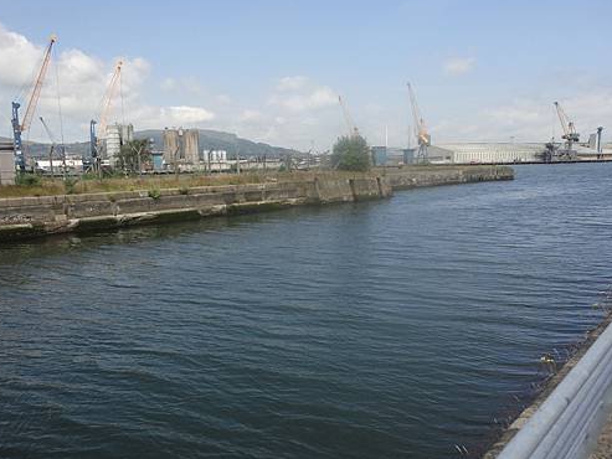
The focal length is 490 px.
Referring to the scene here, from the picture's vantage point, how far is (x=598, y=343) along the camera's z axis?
12.0ft

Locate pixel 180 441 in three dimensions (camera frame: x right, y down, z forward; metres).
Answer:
(-1.75, 2.96, 6.77)

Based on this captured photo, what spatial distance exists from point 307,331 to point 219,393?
11.1 ft

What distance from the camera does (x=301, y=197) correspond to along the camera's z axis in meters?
45.7

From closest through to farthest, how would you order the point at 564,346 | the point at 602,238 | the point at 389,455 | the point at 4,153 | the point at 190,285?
1. the point at 389,455
2. the point at 564,346
3. the point at 190,285
4. the point at 602,238
5. the point at 4,153

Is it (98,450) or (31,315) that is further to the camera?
(31,315)

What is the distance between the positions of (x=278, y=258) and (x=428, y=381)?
41.3 feet

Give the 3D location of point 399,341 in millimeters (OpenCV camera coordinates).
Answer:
(1956, 2367, 10360)

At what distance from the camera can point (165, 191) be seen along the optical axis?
34.2 metres

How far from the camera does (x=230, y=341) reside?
10569 millimetres

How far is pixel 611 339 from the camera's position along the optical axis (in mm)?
3768

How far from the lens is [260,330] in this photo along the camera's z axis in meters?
11.3

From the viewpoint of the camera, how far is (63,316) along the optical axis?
12.7 metres

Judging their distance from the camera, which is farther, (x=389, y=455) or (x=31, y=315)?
(x=31, y=315)

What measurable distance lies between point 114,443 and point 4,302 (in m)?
9.85

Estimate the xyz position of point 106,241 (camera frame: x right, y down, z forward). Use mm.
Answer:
(-10752, 640, 26288)

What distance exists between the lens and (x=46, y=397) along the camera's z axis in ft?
26.6

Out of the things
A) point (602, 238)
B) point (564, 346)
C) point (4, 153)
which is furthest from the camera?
point (4, 153)

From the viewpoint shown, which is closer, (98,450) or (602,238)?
(98,450)

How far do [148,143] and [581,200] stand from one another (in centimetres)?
5109

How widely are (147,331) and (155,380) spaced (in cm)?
286

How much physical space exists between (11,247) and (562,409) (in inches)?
1060

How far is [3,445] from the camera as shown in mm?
6706
